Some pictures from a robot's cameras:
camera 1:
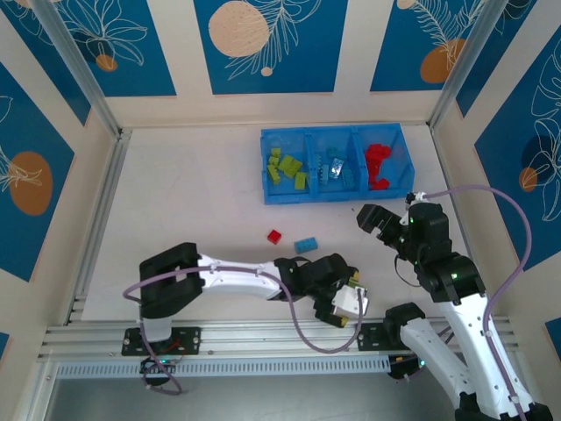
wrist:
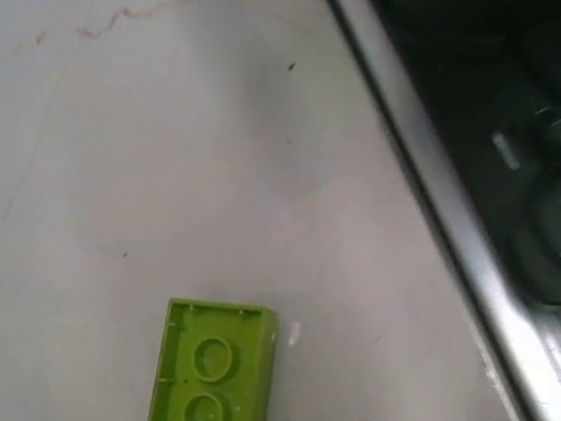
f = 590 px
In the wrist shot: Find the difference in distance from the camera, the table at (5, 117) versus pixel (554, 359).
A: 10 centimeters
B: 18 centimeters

A

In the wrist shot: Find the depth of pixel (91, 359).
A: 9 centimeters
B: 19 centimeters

B

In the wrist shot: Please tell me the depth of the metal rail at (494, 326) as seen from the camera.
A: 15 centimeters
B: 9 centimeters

A

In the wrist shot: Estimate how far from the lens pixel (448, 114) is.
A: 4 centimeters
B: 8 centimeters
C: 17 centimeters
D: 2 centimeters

C

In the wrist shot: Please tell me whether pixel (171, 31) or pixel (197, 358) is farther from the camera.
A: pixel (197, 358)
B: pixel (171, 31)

B

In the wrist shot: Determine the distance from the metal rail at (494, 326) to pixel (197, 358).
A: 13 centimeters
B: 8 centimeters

B

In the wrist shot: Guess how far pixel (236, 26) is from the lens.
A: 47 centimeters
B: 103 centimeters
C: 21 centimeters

C

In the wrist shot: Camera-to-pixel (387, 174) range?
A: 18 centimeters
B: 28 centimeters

A

